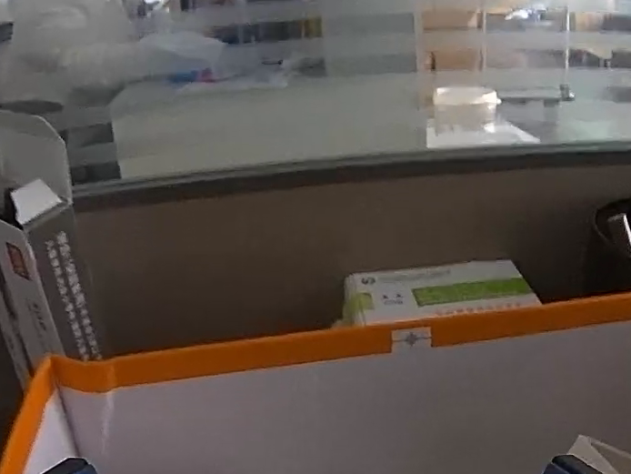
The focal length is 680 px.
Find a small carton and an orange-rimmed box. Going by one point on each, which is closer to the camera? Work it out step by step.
Small carton: pixel (385, 297), depth ≈ 33.8 cm
Orange-rimmed box: pixel (460, 408), depth ≈ 26.6 cm
Depths: 26.6 < 33.8
Closer: orange-rimmed box
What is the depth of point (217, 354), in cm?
24.6
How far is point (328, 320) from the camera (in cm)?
36.9
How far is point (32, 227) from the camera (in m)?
0.255
